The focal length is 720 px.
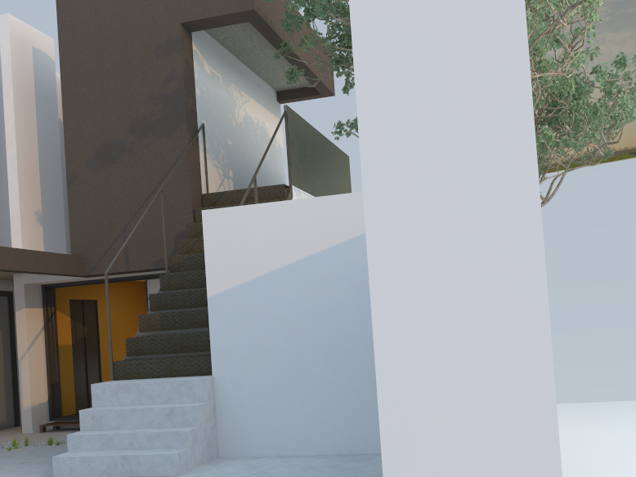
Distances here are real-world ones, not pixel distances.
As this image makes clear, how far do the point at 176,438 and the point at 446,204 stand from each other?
458cm

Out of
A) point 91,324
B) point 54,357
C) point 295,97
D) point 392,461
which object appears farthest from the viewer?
point 295,97

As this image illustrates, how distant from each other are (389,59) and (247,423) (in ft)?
15.9

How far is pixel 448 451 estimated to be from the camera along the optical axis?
193cm

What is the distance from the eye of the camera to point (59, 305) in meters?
10.7

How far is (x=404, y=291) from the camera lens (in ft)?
6.59

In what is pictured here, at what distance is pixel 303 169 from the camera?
979 cm

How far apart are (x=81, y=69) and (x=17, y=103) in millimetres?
1368

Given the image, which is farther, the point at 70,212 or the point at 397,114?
the point at 70,212

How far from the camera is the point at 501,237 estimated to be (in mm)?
1943

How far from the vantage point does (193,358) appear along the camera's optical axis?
22.2 ft

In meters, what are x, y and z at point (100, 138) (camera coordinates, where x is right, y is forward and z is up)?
(-2.78, 9.55, 1.27)

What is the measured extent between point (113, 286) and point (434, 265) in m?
10.8

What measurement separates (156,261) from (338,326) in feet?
12.2

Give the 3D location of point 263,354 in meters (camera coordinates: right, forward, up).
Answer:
(-0.48, 6.37, -1.03)

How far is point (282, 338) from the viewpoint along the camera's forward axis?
6333mm

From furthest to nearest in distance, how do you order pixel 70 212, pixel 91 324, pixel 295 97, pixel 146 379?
pixel 295 97
pixel 91 324
pixel 70 212
pixel 146 379

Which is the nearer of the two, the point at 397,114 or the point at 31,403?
the point at 397,114

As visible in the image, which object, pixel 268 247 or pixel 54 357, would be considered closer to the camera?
pixel 268 247

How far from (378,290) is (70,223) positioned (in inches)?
326

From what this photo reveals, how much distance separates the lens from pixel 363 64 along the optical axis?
2.11 metres

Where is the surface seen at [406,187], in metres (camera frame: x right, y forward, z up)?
(0.25, 2.03, 0.14)

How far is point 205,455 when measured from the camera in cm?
616
